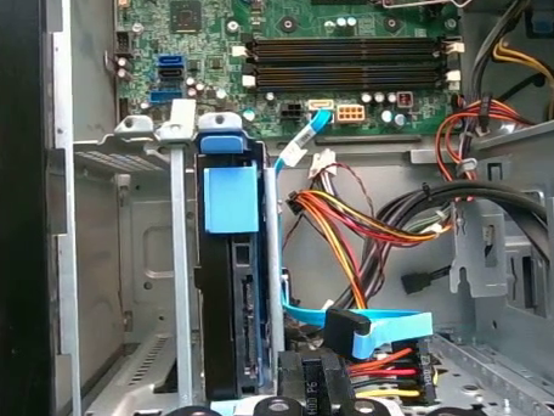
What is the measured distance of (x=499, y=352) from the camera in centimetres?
31.7

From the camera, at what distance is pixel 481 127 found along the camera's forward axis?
309 millimetres

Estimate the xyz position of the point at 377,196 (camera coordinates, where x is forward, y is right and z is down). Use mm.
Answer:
(355, 74, -9)

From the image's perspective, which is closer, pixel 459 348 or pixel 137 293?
pixel 459 348

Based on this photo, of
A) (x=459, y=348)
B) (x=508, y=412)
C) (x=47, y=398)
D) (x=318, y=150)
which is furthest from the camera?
(x=318, y=150)

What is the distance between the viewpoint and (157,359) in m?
0.280

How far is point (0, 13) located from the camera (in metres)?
0.173

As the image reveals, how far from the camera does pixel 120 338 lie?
12.56 inches

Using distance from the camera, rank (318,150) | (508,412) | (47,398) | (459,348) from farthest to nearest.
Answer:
(318,150), (459,348), (508,412), (47,398)

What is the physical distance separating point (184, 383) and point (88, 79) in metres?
0.183

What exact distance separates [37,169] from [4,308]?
0.051m

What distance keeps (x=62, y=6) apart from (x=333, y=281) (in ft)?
0.819

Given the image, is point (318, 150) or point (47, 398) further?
point (318, 150)

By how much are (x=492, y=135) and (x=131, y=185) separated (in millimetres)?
250

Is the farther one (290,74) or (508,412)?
(290,74)

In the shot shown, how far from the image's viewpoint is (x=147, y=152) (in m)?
0.235

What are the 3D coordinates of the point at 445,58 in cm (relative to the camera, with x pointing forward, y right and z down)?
(33.0, 11.8, -10.4)

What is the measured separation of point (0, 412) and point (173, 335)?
0.550ft

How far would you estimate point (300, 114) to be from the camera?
331mm

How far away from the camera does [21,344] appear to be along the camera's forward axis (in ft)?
0.568

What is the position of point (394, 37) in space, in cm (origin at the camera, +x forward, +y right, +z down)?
(34.3, 8.5, -12.4)

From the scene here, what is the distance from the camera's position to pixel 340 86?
33.4 centimetres

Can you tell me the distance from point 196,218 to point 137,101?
0.550 ft
